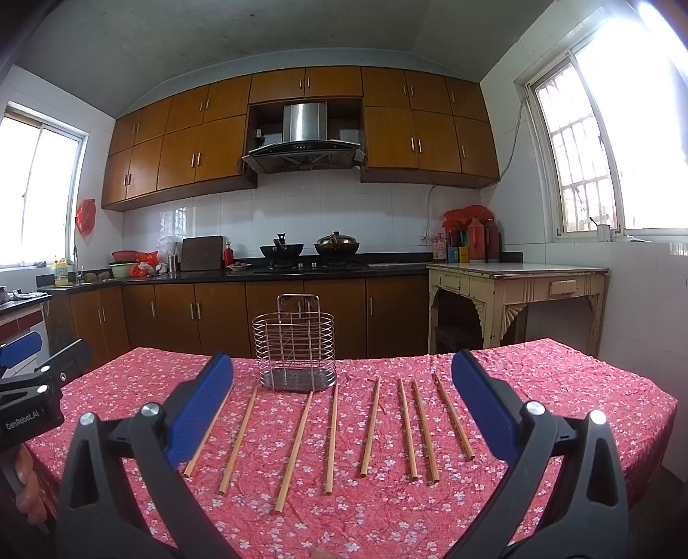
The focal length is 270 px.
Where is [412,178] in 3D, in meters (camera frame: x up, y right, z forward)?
(0.821, 0.553, 1.962)

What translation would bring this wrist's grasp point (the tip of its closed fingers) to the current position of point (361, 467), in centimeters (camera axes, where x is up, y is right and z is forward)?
(-18.0, 2.1, 12.1)

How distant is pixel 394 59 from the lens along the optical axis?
1.652 meters

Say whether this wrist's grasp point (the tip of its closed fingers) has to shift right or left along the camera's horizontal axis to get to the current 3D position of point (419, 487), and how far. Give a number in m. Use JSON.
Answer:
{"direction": "right", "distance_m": 0.082}

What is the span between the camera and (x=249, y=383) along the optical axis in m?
0.469

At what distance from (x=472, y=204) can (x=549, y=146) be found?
0.986 m

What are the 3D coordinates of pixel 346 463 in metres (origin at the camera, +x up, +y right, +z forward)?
(-0.219, 0.004, 0.262)

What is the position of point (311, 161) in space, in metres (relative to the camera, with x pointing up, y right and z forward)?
(0.915, -0.245, 1.871)

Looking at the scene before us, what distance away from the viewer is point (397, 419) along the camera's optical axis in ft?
1.164

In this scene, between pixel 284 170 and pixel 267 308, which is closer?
pixel 267 308

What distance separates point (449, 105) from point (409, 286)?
5.119 feet

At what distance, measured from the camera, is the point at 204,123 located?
1.654m

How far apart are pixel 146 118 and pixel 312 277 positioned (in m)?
2.248

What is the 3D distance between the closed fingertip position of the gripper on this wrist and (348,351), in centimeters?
158.3

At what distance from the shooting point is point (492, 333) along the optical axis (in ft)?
2.738

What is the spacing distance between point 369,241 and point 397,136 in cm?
87.9

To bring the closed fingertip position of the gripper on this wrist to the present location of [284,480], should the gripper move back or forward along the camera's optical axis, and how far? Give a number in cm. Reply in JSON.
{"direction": "forward", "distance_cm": 9.5}

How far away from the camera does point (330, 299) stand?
161.5 cm

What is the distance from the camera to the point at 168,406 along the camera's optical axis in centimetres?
6.8

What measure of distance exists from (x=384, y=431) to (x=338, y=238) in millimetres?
1545

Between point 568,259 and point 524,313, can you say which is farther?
point 524,313

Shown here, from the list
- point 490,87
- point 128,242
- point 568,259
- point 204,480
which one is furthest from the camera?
point 128,242

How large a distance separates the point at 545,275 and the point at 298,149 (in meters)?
1.636

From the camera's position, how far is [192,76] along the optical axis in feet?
5.242

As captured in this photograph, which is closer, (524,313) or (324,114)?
(524,313)

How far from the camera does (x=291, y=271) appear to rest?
64.80 inches

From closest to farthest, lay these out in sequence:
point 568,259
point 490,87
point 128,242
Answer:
point 568,259 < point 490,87 < point 128,242
